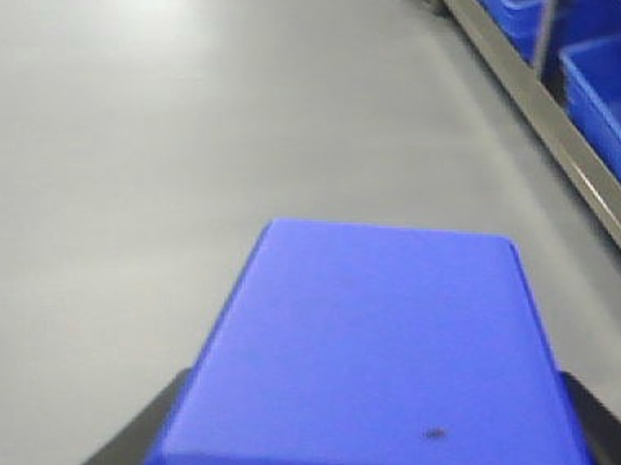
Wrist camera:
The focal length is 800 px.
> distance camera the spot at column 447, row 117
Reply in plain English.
Its depth is about 1.9 meters.
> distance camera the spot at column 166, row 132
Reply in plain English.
Its depth is about 1.9 meters.
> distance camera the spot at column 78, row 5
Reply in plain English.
Its depth is about 2.3 meters.
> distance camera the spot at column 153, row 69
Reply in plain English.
Its depth is about 2.1 meters.
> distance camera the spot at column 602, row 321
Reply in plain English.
Its depth is about 1.4 meters.
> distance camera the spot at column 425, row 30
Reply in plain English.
Its depth is about 2.2 meters.
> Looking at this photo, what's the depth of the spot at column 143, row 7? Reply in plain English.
The depth is 2.3 meters.
